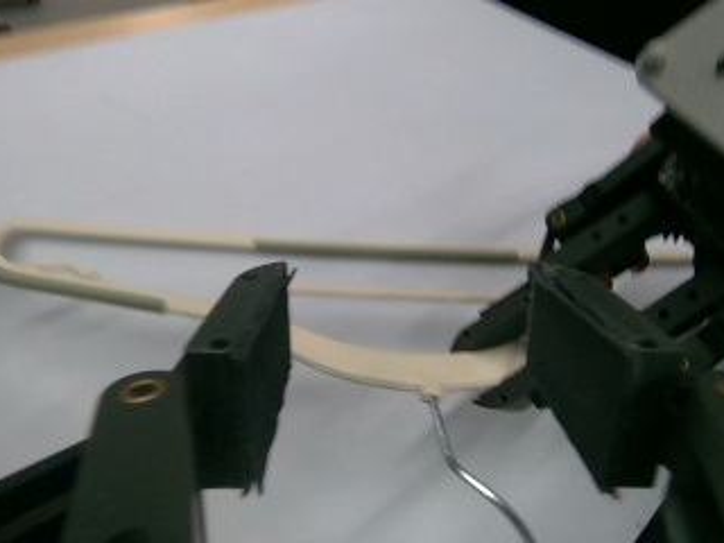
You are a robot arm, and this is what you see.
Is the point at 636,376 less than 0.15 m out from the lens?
yes
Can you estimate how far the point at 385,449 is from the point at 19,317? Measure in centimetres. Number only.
17.8
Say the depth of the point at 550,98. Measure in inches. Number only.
16.8
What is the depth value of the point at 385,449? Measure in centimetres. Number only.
20.3
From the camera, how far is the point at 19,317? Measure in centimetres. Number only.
22.5
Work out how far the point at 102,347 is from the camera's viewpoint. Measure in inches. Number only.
8.7
